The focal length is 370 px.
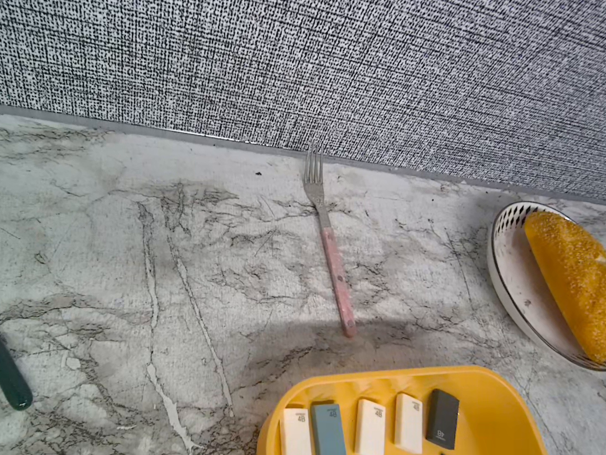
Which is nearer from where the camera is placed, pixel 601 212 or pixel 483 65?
pixel 483 65

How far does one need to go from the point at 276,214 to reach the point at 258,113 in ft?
0.398

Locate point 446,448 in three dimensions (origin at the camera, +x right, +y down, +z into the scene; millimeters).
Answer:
(130, 194, 356)

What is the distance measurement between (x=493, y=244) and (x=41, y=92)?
521 millimetres

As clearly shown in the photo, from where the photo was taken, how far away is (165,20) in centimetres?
35.0

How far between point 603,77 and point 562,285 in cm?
23.9

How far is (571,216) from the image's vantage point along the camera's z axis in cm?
63.0

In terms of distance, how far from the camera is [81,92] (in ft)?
1.233

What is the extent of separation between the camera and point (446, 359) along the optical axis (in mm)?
410

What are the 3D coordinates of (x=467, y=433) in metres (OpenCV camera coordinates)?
(0.155, 0.188, 0.375)

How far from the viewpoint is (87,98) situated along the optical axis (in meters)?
0.382

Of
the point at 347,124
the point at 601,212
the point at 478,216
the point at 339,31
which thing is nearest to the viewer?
the point at 339,31

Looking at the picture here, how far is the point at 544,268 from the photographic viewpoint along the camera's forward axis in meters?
0.477

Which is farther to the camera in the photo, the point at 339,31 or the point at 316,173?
the point at 316,173

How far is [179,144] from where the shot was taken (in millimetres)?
405

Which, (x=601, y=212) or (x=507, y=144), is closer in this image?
(x=507, y=144)

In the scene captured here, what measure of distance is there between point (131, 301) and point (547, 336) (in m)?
0.469

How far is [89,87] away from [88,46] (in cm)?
4.0

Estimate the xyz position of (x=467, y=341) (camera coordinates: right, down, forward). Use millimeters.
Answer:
(175, 119, 433)

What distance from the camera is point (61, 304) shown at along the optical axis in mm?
276

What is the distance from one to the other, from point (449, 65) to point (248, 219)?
27.3 centimetres

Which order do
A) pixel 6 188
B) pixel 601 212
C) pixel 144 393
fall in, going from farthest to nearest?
pixel 601 212 → pixel 6 188 → pixel 144 393

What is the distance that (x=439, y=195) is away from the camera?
534 millimetres
